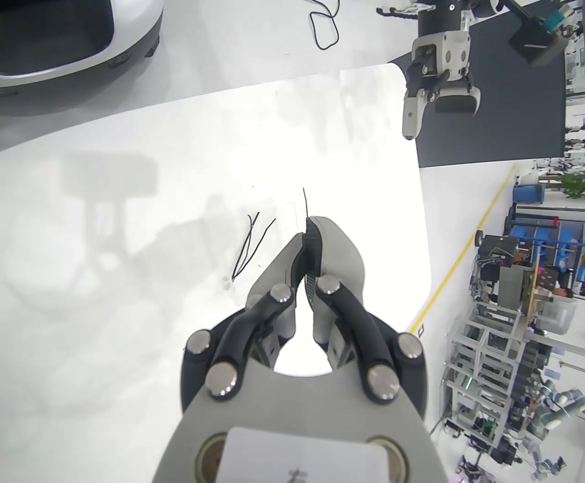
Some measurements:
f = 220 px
Q: Who's farther from the camera here, the surface at (492, 323) or the surface at (252, 169)?
A: The surface at (492, 323).
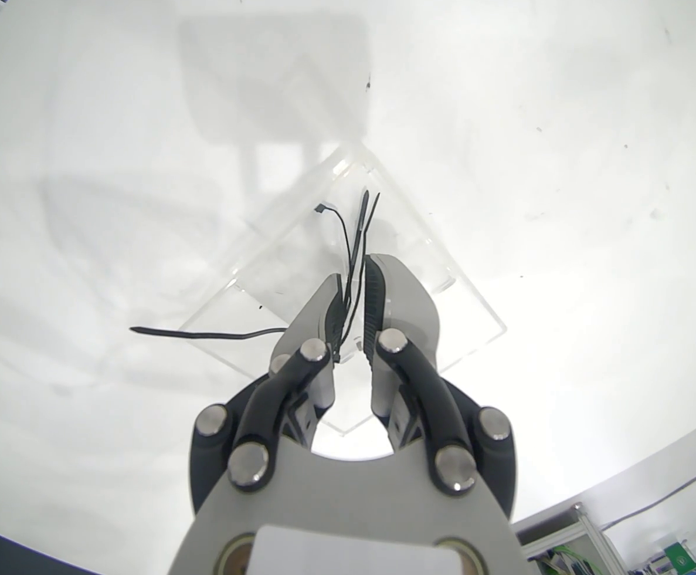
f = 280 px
Q: Who's farther from the camera here, the surface at (144, 324) or the surface at (111, 54)?
A: The surface at (144, 324).
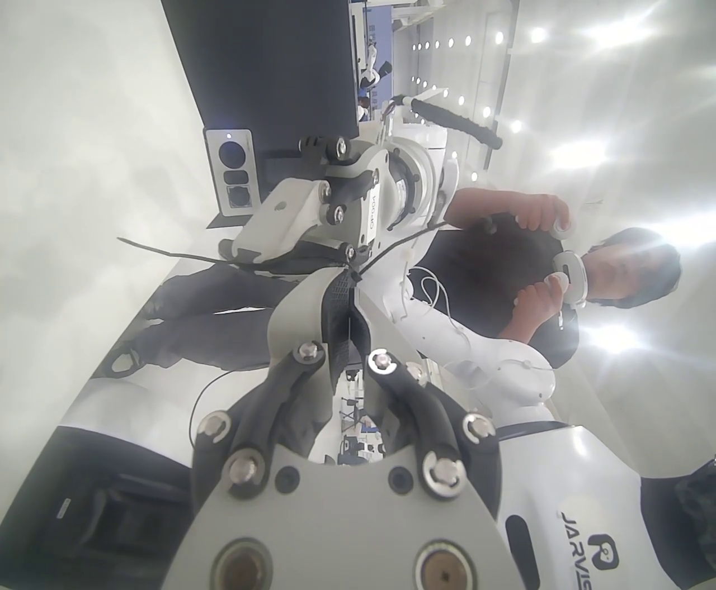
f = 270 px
Q: Who's farther from the camera here, the surface at (99, 103) or the surface at (446, 464)?
A: The surface at (99, 103).
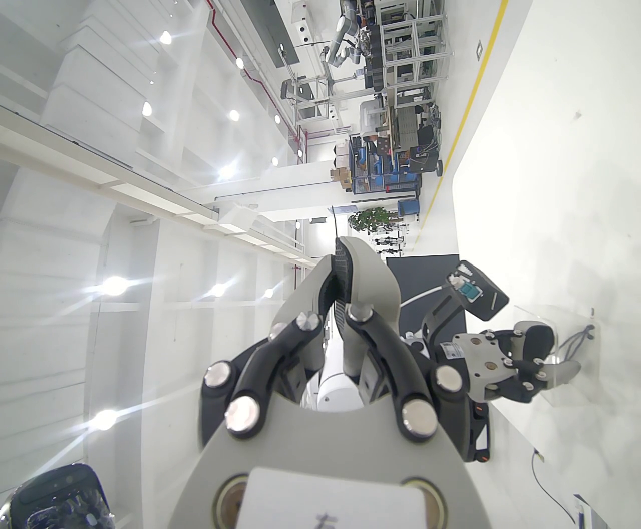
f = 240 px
Q: Who's farther from the camera here, the surface at (161, 147) or the surface at (379, 124)?
A: The surface at (379, 124).
